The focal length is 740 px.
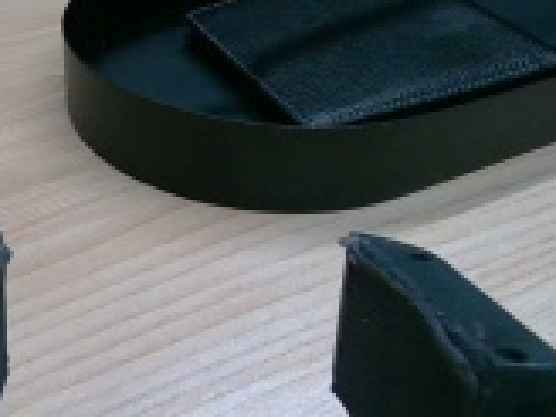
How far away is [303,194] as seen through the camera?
0.234m

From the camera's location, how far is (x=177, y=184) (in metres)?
0.235

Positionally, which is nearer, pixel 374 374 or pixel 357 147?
pixel 374 374

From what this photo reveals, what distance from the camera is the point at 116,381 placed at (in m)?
0.174

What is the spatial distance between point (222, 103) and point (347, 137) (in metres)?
0.072

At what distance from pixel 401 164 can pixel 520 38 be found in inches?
3.96

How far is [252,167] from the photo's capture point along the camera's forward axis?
8.93 inches

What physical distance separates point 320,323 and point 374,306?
106 millimetres

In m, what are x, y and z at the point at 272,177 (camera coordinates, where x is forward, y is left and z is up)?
(0.229, 0.002, 0.009)

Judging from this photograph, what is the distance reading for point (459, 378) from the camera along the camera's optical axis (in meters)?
0.079

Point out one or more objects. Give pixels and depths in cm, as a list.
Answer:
- black tray (266,161): 22.6 cm

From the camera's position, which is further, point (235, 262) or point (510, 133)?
point (510, 133)

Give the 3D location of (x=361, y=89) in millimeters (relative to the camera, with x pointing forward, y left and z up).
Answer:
(274, -27, 41)

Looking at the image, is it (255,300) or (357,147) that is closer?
(255,300)

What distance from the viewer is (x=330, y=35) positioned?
0.300 meters

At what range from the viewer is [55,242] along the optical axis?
0.212 m

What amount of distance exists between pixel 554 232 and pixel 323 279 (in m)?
0.077

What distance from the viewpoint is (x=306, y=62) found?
0.285 metres
